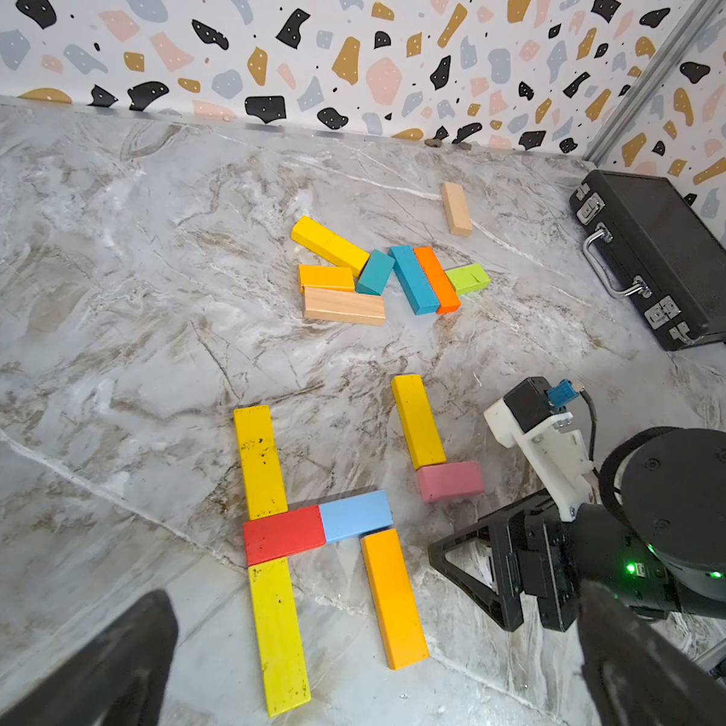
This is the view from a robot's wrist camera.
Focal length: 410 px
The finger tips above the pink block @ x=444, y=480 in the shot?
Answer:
No.
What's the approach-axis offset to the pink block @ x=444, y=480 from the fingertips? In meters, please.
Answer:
0.235 m.
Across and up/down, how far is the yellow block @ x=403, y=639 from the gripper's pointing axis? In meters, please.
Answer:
0.022 m to the right, 0.215 m down.
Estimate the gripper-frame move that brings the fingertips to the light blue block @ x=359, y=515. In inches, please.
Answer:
0.5 in to the left, 6.4 in down, 7.6 in forward.
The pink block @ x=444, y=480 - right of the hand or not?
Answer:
Yes.
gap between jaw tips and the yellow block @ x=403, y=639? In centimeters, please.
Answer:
25.1 cm.
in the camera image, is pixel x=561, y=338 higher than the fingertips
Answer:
Yes.
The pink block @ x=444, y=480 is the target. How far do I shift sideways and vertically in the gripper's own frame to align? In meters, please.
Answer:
0.065 m to the right, 0.163 m down.
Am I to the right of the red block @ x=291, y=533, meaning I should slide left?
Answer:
Yes.
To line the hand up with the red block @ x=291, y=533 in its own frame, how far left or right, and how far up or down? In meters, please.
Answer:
0.065 m to the left, 0.157 m down.
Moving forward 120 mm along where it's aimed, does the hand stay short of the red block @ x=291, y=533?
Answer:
Yes.
